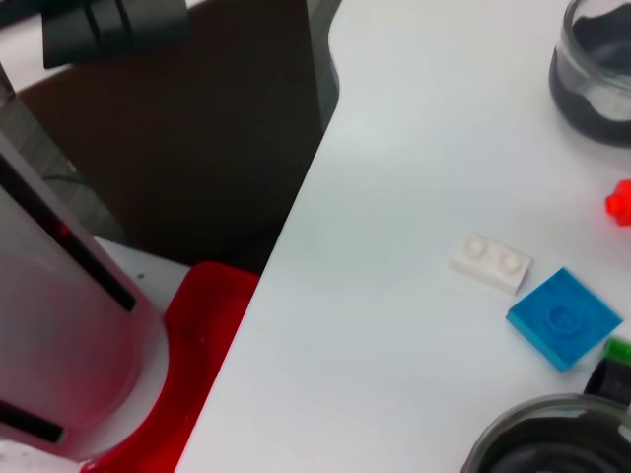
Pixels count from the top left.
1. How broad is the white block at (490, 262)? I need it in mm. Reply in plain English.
Looks like 20 mm.
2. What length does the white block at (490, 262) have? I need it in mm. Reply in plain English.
32 mm.
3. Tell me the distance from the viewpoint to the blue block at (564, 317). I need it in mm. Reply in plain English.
253 mm from the camera.
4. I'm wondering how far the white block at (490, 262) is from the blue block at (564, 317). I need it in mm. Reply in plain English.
Somewhere around 39 mm.
